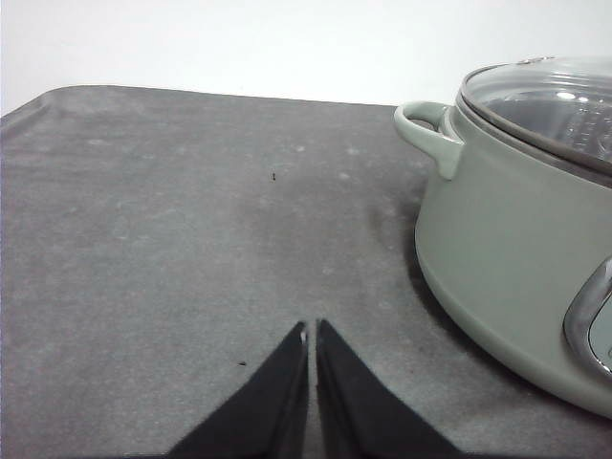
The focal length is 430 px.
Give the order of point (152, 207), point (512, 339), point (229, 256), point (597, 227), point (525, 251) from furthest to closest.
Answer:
point (152, 207) → point (229, 256) → point (512, 339) → point (525, 251) → point (597, 227)

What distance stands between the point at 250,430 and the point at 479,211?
19.4 centimetres

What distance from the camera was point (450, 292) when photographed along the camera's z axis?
0.269 meters

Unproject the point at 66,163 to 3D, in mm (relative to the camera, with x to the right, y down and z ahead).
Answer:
(-263, -68, 456)

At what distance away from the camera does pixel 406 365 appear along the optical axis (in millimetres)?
267

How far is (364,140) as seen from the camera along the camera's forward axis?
1.929ft

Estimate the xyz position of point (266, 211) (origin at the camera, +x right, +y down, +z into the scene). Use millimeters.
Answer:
(-49, -16, 410)

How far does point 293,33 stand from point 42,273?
508mm

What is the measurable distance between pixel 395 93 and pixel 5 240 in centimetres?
58.0

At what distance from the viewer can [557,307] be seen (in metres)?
0.210

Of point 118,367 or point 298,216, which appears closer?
point 118,367

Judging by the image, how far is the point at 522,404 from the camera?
249mm

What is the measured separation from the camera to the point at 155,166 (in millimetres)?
468

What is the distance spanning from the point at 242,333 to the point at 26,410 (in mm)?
119

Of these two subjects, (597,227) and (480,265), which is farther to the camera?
(480,265)

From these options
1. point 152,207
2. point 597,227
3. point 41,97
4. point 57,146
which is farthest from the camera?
point 41,97

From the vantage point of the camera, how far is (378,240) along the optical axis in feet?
1.254

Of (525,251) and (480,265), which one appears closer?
(525,251)

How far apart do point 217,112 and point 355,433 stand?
616 mm

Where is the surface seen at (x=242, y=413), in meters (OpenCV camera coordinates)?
(-0.014, 0.035, 0.082)

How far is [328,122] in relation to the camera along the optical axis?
635mm

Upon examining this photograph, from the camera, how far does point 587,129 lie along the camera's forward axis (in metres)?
0.343

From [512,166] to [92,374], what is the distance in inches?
9.87
